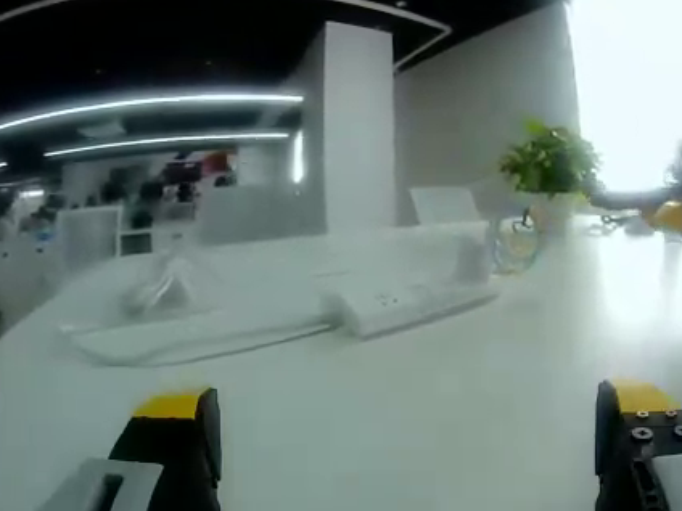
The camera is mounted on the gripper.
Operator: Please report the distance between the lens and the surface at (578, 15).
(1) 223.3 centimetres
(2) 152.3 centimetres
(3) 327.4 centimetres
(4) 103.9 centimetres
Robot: 2
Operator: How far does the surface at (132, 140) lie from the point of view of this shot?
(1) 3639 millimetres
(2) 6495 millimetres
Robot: 1
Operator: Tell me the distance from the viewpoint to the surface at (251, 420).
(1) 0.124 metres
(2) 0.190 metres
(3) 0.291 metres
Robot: 2
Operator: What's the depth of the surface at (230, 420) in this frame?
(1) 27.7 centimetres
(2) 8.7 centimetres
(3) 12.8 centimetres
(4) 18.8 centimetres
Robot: 4
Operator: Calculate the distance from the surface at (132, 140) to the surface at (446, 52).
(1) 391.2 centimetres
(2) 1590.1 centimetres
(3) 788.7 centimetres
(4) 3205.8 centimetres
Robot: 1
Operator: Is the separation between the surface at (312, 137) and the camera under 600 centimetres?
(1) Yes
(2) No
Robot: 1
